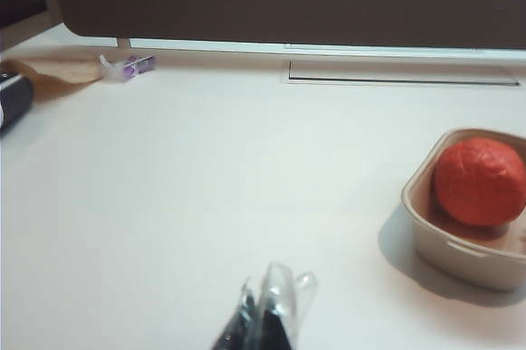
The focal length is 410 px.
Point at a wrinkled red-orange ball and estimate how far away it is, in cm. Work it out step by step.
Position in the image: (482, 184)
Edge pixels: (481, 137), (481, 225)
Size in pixels = 225 - 137 = 88 px
Actual size: about 7.2 cm
Depth = focal length * actual size / size in pixels = 410 * 7.2 / 88 = 33.5 cm
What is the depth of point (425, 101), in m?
0.607
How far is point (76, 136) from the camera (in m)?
0.489
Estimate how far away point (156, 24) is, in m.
0.767
